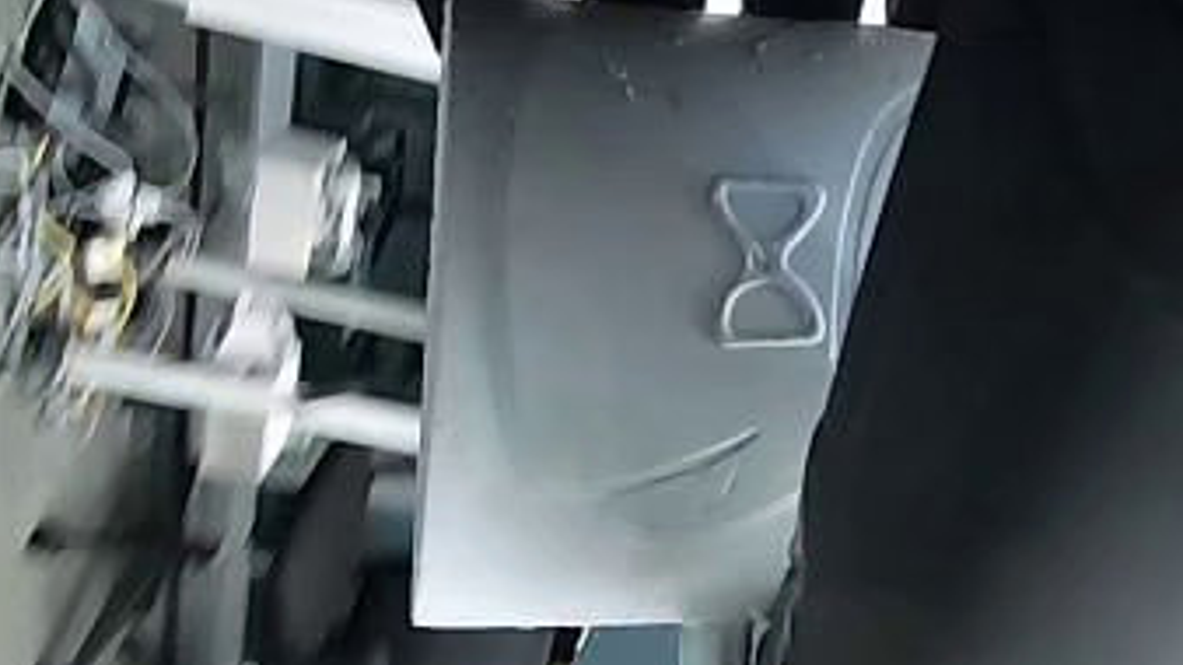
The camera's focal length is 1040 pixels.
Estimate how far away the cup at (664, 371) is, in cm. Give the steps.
True span: about 6.1 cm
Edges: (649, 624), (688, 9)
Apparent span = sqrt((688 - 649)^2 + (624 - 9)^2) = 616 px
Distance from the camera = focal length * true span / apparent span = 1040 * 6.1 / 616 = 10.3 cm
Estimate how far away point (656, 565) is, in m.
0.104
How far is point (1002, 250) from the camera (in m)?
0.054
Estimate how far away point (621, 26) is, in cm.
9.9
